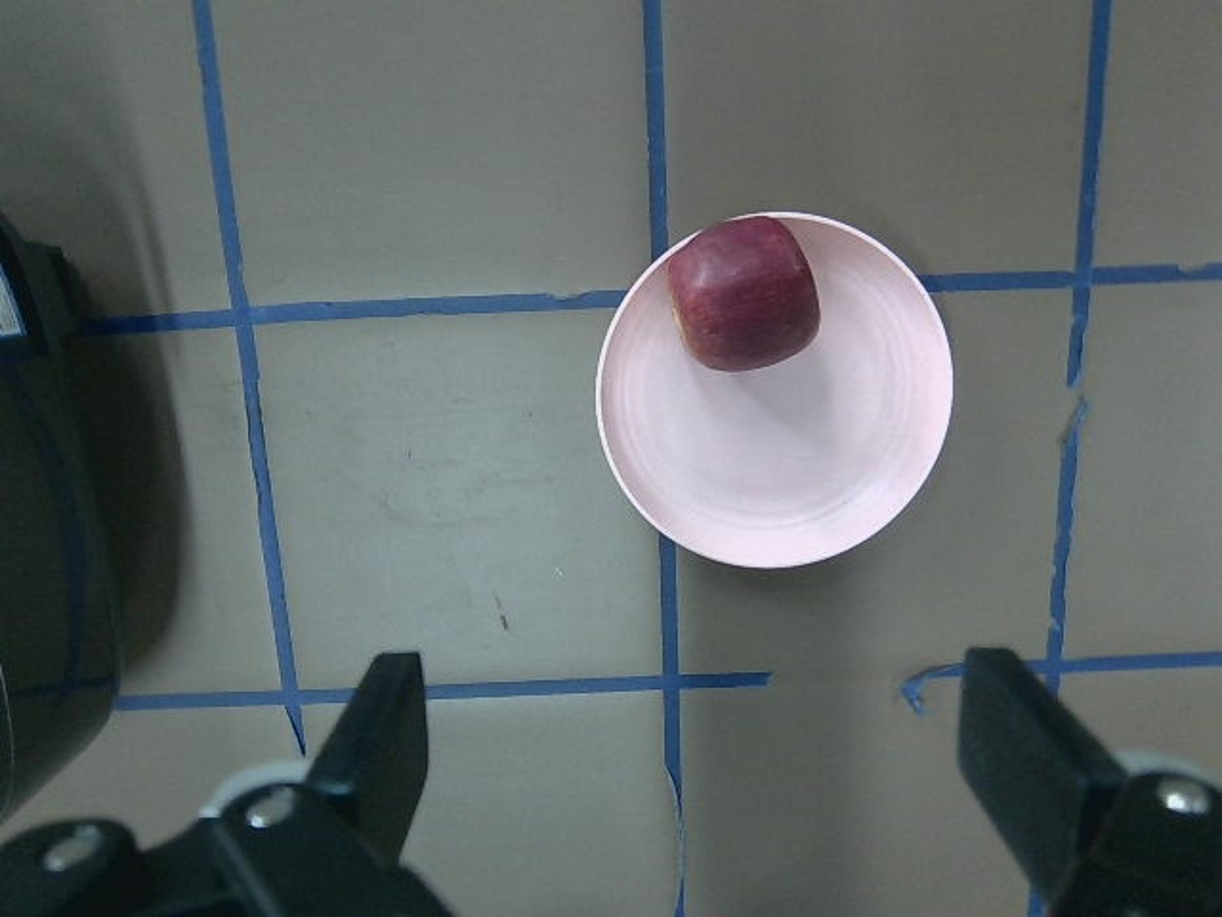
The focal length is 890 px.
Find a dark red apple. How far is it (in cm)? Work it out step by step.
Position in the image: (745, 295)
Edge pixels: (720, 224), (767, 365)
Size in pixels = √((767 - 720)² + (365 - 224)²) = 149 px
Physical size ≈ 7.4 cm
Distance = focal length × physical size / size in pixels = 890 × 7.4 / 149 = 44.2 cm
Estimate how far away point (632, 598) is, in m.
0.55
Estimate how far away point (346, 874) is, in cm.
8.3
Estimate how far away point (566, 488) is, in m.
0.53
